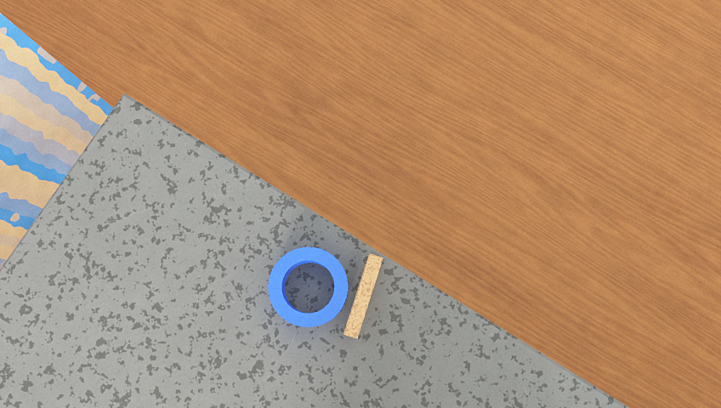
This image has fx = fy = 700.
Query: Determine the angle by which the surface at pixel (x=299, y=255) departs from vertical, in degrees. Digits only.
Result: 90
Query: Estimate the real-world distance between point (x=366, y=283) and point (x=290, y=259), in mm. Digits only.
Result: 49
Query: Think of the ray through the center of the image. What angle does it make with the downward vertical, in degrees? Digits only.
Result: 9
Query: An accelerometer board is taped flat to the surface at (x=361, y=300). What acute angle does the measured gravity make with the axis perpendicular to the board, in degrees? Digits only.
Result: 0
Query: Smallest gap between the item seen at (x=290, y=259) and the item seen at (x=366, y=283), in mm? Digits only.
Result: 5
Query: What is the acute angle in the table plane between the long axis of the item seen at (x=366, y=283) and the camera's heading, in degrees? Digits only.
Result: 17
